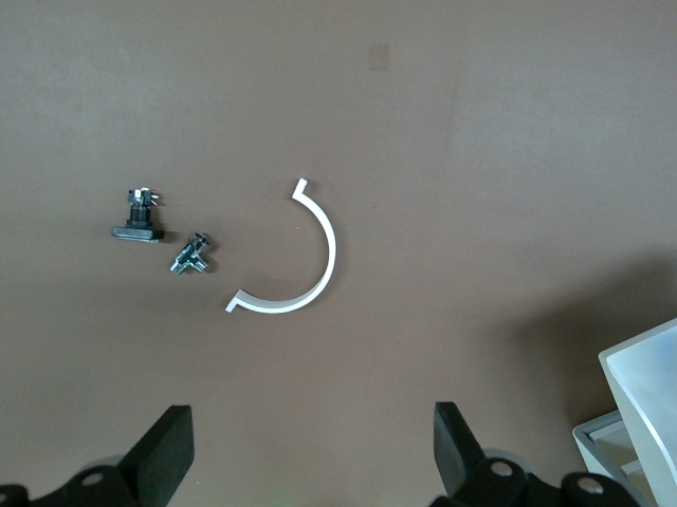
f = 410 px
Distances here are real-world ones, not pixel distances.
What's the length of the vector from point <281, 473> to point <285, 375>?

About 16.2 cm

What's the length of the vector from point <159, 148> to point <295, 16>?

About 22.6 cm

What's the length of the vector from point <341, 179> to point <543, 255>?

About 27.8 cm

What depth would a depth sensor at the camera report for point <285, 375>?

About 56.9 cm

How much farther from the camera is point <281, 473> than point <295, 16>?

About 13.8 cm

Point <382, 378> is how far from the camera?

About 56.9 cm

